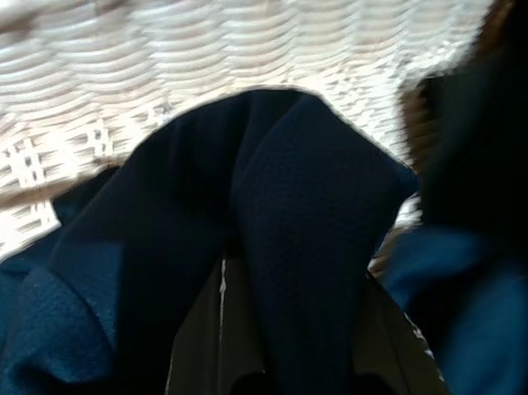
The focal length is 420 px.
(1) Find the depth of the navy blue soft fabric garment at 296,241.
(1) 8 cm (2) 12 cm
Solution: 1
(2) Calculate the distance from the point at 79,362 to the navy blue soft fabric garment at 296,241.
(1) 2 cm (2) 1 cm (3) 9 cm (4) 5 cm
Solution: 4
(3) Now find how far the point at 410,356 is from the point at 316,212.
(1) 5 cm (2) 3 cm (3) 14 cm (4) 8 cm
Solution: 2
(4) what is distance between the point at 278,214 and the point at 288,263
A rough figure will do.
Solution: 1 cm.
